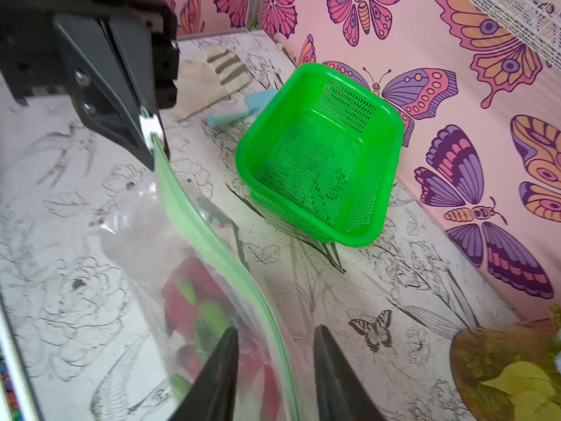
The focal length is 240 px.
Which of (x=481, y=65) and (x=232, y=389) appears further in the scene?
(x=481, y=65)

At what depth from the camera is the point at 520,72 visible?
0.394 m

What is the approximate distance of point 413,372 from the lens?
1.316ft

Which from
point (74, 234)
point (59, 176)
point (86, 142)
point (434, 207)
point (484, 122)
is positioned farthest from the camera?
point (434, 207)

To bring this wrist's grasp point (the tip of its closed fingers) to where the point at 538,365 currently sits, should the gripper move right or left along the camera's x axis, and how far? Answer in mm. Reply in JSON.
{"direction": "right", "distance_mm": 309}

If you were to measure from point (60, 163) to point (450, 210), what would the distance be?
2.583 feet

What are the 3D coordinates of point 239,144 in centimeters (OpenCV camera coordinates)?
(-6.8, -10.1, 38.3)

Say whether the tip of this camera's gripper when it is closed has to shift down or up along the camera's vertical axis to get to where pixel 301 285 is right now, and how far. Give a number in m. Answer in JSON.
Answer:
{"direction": "down", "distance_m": 0.071}

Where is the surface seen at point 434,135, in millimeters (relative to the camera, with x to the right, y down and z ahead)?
(337, -153, 522)

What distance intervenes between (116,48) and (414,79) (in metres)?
0.561

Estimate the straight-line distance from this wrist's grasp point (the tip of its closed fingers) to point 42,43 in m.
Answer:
0.185

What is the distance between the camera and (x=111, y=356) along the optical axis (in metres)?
0.299

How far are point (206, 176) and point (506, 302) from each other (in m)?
0.693

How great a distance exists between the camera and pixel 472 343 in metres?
0.417

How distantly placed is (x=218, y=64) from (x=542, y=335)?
29.68 inches

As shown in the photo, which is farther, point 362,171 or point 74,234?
point 362,171

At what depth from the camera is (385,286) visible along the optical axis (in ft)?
1.496

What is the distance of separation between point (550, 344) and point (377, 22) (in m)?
0.595

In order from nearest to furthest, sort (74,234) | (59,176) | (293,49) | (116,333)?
(116,333) → (74,234) → (59,176) → (293,49)

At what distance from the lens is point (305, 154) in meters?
0.538

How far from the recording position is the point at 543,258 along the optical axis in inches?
18.56

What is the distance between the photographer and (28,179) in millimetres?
357

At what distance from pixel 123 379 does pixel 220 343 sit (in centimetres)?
31.4

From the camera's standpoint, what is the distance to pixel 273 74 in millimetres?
636

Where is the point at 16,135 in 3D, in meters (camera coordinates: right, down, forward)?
(-0.439, -0.116, 0.379)

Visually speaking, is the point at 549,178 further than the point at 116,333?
Yes

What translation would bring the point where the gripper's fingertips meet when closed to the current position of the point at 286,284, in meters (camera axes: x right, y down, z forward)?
(0.012, 0.067, 0.306)
